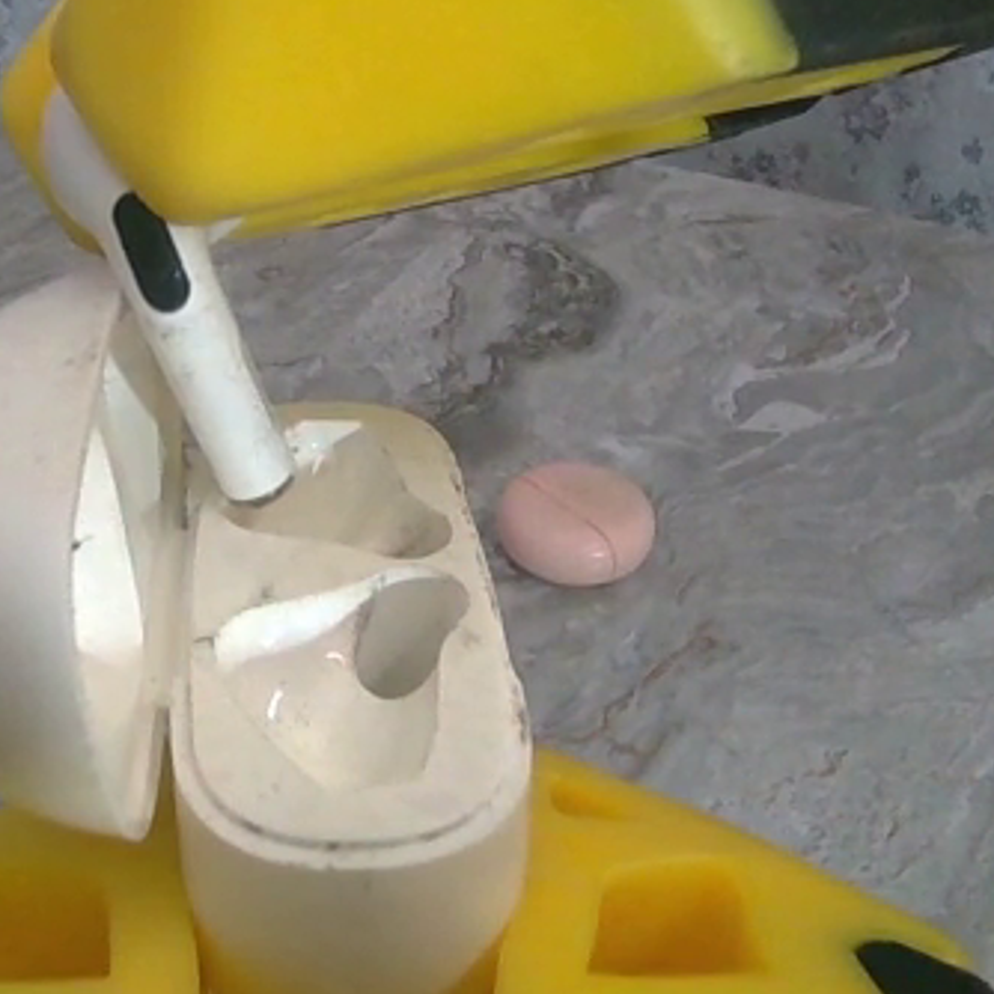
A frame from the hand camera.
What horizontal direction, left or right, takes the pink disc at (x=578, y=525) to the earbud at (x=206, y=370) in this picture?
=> Left.
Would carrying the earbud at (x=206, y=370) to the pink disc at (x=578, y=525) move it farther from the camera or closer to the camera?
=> Farther.
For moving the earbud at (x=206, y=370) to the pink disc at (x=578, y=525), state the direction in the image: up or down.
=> Down.
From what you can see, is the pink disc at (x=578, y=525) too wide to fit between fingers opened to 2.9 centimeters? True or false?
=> True.
